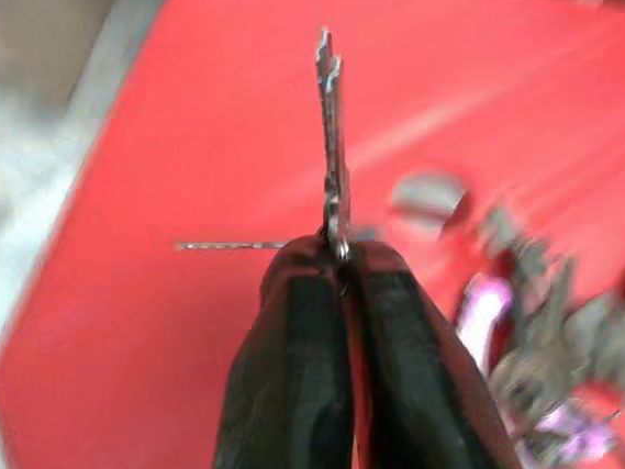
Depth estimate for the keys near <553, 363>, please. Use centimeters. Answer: ~13.2 cm
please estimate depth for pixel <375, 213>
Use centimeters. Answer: ~15.3 cm
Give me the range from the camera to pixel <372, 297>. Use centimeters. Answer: ~6.9 cm
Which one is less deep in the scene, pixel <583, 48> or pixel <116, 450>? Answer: Pixel <116, 450>
